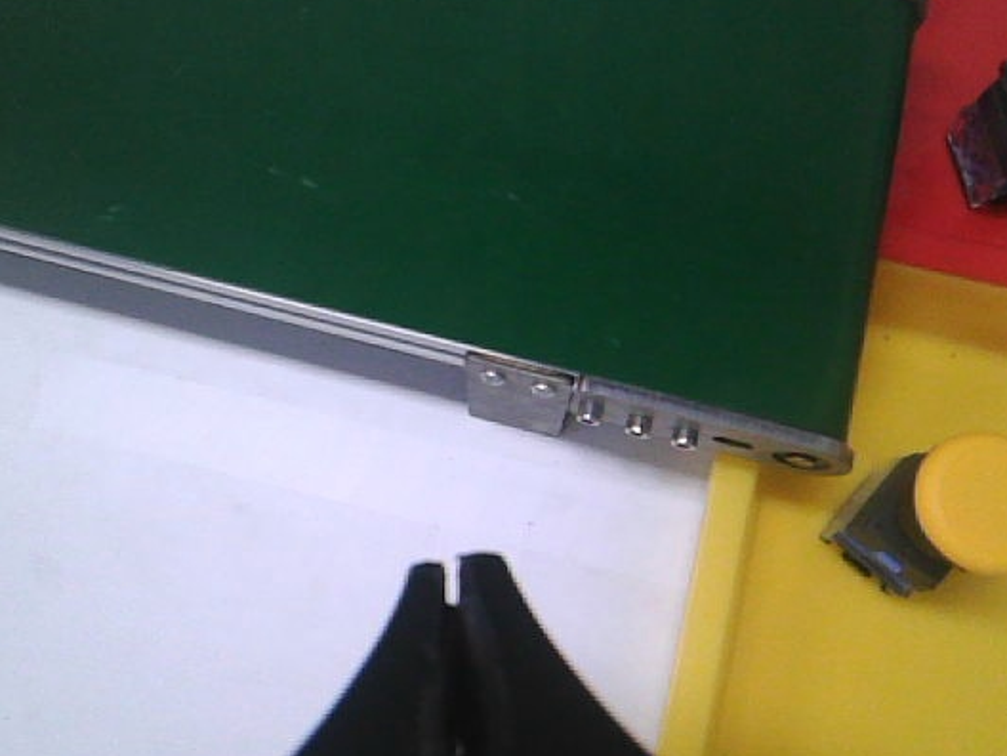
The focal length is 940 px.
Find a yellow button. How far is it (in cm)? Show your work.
Position in the image: (986, 495)
Opposite edges: (988, 434), (988, 573)
Apparent size = 573 - 434 = 139 px
Physical size: about 3.7 cm
Distance = focal length * physical size / apparent size = 940 * 3.7 / 139 = 25.0 cm
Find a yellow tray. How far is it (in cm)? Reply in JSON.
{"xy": [851, 718], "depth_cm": 30.6}
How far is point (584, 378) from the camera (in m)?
0.27
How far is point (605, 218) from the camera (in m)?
0.29
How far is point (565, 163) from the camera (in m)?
0.29
